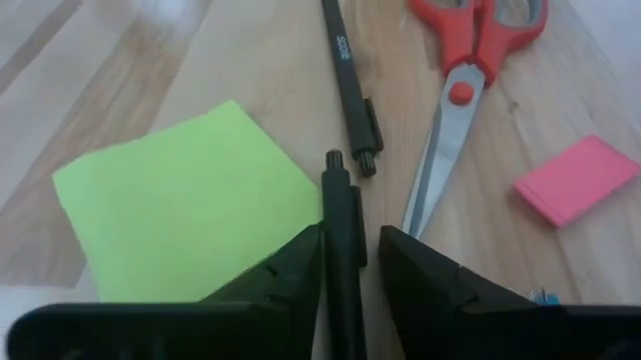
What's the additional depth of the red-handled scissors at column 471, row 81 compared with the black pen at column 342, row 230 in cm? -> ~4.1 cm
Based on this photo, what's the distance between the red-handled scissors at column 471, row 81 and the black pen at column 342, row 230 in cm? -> ~9.7 cm
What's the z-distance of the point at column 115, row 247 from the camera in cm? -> ~10.8 cm
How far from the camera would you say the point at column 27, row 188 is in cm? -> ~13.3 cm
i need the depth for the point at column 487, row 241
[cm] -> ~11.1 cm
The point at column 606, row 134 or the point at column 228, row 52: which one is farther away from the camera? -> the point at column 228, row 52
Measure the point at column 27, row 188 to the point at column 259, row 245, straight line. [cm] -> ~10.6 cm
